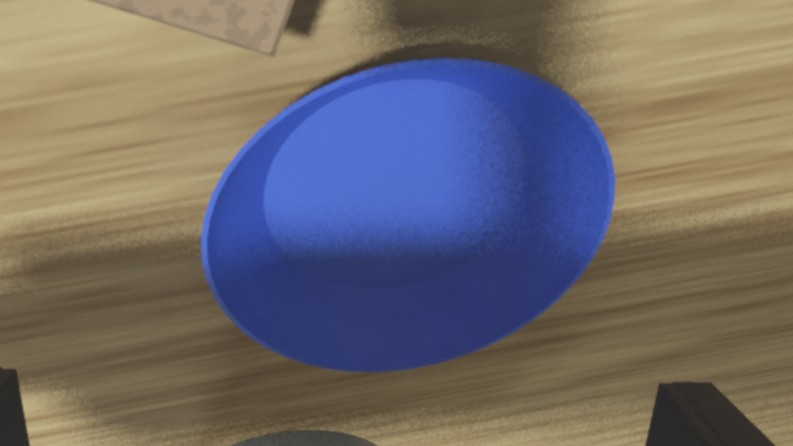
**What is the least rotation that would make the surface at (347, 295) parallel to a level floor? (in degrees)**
49 degrees.

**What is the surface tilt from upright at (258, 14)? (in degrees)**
90 degrees.

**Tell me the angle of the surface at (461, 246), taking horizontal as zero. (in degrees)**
0 degrees.

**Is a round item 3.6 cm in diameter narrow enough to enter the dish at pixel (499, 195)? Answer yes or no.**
Yes.

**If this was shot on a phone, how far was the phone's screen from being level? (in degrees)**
43 degrees.

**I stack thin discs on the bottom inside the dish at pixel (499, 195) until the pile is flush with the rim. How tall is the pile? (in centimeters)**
1.5 cm.

